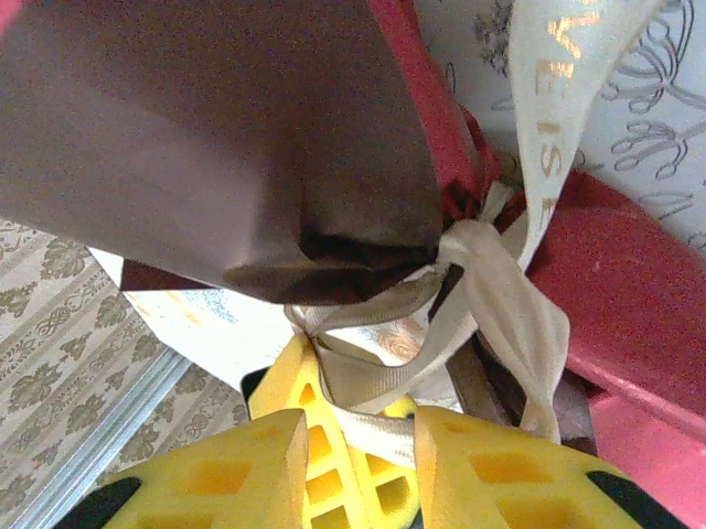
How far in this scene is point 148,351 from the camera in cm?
75.7

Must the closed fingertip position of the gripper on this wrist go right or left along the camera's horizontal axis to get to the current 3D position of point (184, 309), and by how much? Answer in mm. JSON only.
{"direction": "left", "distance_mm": 197}

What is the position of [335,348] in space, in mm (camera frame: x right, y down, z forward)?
(-6, 26, 131)

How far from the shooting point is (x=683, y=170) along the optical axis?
107 millimetres

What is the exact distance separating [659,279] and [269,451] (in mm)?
87

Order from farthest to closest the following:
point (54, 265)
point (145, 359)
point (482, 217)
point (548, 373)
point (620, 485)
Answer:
point (145, 359) > point (54, 265) > point (482, 217) > point (548, 373) > point (620, 485)

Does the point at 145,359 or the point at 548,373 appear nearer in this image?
the point at 548,373

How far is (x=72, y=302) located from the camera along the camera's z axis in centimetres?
54.4

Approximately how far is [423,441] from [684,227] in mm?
96

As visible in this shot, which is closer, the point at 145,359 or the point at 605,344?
the point at 605,344

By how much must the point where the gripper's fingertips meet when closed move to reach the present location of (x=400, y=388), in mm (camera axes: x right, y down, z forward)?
(11, -2, 22)

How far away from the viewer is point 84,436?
0.709m

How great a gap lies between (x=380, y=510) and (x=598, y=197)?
0.104 m

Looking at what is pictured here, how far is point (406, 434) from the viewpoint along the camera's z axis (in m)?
0.110

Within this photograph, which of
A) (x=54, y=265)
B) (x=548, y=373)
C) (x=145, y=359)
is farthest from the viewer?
(x=145, y=359)

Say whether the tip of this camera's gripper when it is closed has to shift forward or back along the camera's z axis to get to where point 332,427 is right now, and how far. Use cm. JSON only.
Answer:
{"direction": "forward", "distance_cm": 2.9}

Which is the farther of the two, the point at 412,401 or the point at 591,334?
the point at 412,401

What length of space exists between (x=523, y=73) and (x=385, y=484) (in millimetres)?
117

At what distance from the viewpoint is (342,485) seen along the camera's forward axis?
121mm

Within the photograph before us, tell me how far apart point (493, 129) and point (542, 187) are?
4.8 cm

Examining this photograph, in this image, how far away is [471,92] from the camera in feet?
0.394

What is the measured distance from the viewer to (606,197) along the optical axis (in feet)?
0.338

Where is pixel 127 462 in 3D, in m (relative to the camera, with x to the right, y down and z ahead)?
(-0.392, 0.340, 0.730)

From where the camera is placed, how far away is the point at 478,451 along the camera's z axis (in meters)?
0.071

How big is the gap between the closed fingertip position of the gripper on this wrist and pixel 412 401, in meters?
0.035

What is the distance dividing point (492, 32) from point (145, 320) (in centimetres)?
70.7

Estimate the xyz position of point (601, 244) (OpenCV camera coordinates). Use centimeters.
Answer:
(5.5, -0.5, 9.6)
